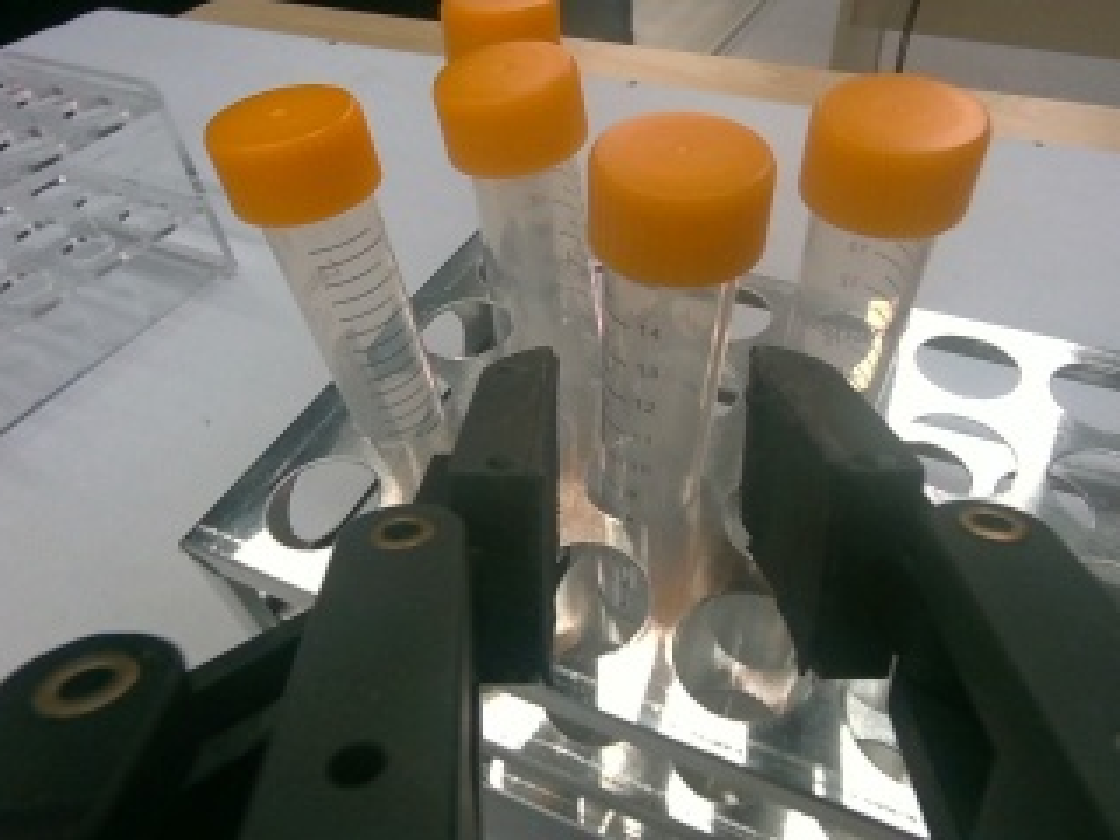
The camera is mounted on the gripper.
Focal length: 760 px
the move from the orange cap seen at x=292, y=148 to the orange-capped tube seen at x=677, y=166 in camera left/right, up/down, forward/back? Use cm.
Right: 4.6 centimeters; down: 1.0 centimeters; back: 2.2 centimeters.
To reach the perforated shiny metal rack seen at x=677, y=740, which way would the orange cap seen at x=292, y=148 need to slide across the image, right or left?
Right.
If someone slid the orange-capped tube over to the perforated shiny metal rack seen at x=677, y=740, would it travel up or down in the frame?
Down.
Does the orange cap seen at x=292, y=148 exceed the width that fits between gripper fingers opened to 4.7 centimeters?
No.
